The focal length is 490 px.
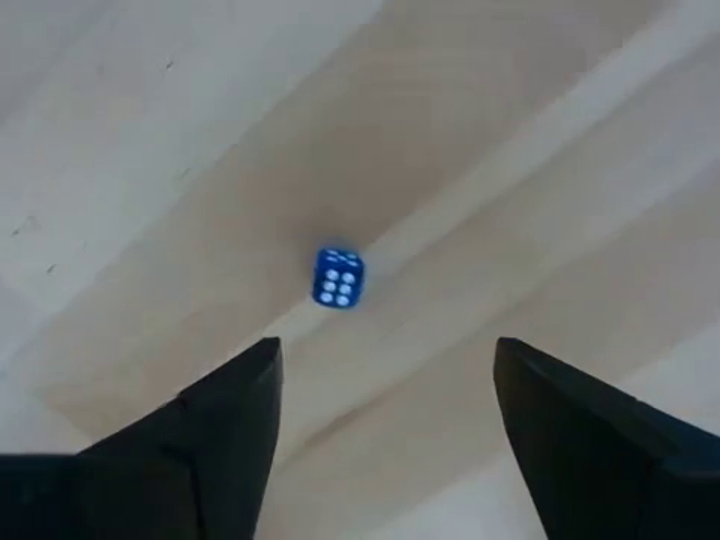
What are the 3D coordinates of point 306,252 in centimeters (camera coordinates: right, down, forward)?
(-1.6, -0.5, 14.1)

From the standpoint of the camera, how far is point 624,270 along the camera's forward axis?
0.15 meters

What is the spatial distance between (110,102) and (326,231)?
0.07 m

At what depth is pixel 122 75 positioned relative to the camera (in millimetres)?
118

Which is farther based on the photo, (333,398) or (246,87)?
(333,398)

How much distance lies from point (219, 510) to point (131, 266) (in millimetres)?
91

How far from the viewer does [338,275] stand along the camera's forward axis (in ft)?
0.46

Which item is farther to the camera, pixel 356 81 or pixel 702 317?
pixel 702 317

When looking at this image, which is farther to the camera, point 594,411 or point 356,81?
point 356,81

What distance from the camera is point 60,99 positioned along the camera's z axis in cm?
11.8

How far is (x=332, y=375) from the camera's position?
158 mm

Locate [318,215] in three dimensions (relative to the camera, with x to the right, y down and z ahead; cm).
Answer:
(-1.2, -1.5, 13.7)

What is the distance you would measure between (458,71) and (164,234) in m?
0.09

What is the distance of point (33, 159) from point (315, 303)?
0.09 metres

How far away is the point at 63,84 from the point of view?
0.12 metres

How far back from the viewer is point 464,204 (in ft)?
0.46

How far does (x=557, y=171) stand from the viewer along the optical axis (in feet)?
0.46

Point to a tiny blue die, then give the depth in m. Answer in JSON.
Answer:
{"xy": [335, 278], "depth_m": 0.141}
